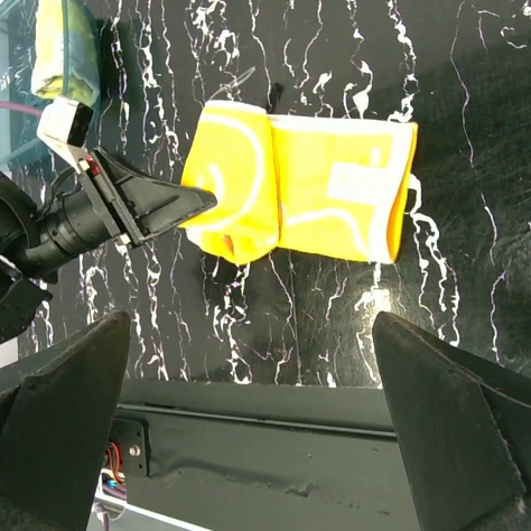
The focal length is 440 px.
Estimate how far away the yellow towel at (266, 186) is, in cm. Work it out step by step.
Real span ≈ 21.2 cm
Endpoints: (183, 176), (404, 203)
Span in the image = √((404 − 183)² + (203 − 176)²) = 223 px
Depth = focal length × real span ÷ span in the image = 440 × 21.2 ÷ 223 = 41.8 cm
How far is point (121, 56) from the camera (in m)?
0.610
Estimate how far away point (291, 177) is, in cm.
41.8
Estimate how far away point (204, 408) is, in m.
0.503
